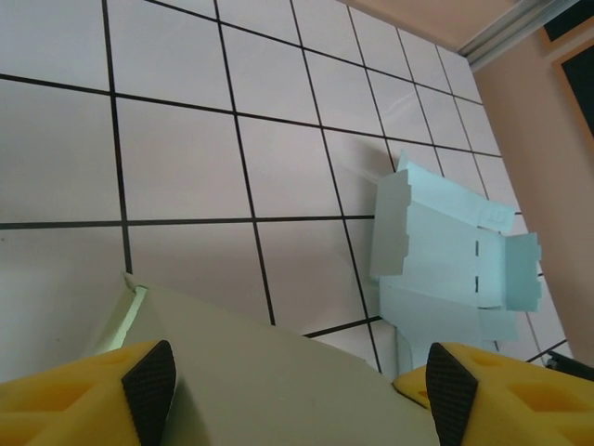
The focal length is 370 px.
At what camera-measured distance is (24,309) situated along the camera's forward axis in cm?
20.2

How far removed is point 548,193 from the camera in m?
0.602

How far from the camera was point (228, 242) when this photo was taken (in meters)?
0.285

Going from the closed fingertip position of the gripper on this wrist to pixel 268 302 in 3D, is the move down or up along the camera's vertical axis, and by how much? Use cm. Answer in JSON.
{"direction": "down", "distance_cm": 2.6}

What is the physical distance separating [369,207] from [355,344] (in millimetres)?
142

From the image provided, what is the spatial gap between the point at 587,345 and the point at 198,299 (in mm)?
609

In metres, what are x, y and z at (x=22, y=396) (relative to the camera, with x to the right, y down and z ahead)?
(-0.049, 0.031, 0.065)

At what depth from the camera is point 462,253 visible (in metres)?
0.446

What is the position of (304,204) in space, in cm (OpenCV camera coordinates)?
(0.9, -1.9, 33.9)

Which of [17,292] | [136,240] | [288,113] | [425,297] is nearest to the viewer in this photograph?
[17,292]

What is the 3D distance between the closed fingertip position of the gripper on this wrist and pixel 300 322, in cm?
21.0

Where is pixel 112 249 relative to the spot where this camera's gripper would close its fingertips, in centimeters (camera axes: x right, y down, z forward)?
(-12.0, -1.8, 14.3)

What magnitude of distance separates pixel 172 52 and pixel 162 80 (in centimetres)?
3.2

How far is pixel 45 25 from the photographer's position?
0.256 meters

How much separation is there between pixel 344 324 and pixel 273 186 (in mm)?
137

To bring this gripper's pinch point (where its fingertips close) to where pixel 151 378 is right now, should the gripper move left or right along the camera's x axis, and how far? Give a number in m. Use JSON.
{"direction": "left", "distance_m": 0.034}

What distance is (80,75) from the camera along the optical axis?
0.260 meters

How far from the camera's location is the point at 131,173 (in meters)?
0.259

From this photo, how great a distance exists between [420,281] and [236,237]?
0.217 meters

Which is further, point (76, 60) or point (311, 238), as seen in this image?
point (311, 238)

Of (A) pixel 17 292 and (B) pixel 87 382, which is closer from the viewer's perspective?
(B) pixel 87 382

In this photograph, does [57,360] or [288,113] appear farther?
[288,113]

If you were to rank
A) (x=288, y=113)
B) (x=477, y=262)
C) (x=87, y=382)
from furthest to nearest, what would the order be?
1. (x=477, y=262)
2. (x=288, y=113)
3. (x=87, y=382)

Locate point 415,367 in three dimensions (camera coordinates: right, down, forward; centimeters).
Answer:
(11.6, 13.7, 35.2)

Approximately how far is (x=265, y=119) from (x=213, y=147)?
0.067m

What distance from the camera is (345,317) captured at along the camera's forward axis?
1.069 feet

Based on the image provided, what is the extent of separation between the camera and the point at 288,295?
11.82 inches
